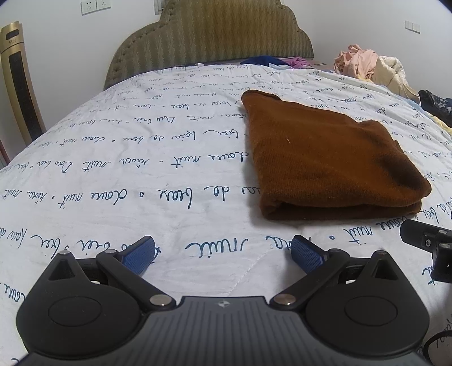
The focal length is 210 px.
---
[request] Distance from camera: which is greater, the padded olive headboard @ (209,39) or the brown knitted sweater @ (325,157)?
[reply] the padded olive headboard
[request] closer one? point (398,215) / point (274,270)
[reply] point (274,270)
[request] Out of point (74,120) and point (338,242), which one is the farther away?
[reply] point (74,120)
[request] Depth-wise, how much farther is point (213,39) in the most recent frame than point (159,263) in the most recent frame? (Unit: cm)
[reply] 103.5 centimetres
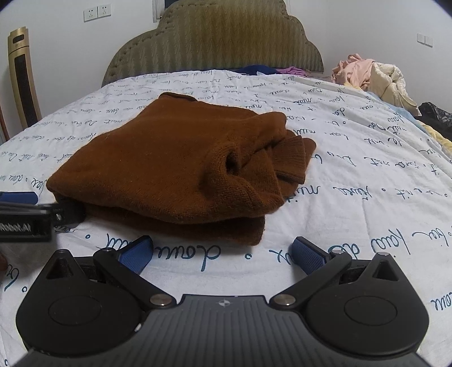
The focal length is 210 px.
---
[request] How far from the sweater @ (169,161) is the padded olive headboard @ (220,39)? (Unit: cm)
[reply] 147.2 centimetres
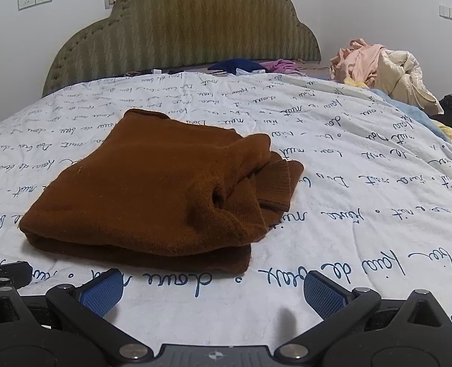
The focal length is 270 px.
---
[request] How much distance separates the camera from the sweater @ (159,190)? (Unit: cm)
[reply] 22.0 centimetres
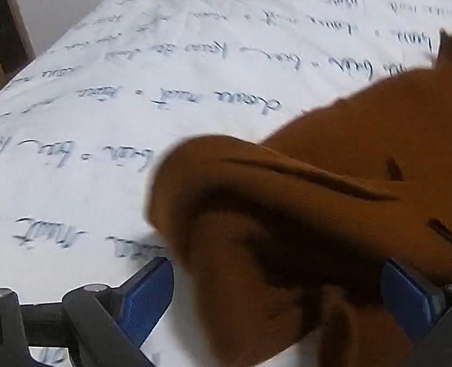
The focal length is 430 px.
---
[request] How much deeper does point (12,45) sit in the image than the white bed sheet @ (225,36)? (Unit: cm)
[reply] 47.4 centimetres
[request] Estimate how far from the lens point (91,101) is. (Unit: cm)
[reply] 32.3 centimetres
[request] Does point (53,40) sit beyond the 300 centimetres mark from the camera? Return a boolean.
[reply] false
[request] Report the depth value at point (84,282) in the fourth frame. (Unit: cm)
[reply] 21.7 centimetres
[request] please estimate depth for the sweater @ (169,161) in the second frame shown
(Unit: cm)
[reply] 16.4 centimetres
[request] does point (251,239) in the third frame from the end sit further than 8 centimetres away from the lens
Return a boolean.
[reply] true
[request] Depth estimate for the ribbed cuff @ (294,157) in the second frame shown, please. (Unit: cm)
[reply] 18.9 centimetres
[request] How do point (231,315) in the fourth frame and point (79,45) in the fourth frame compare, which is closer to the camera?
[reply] point (231,315) in the fourth frame
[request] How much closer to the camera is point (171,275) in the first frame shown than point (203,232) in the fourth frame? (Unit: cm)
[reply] 4.4 centimetres
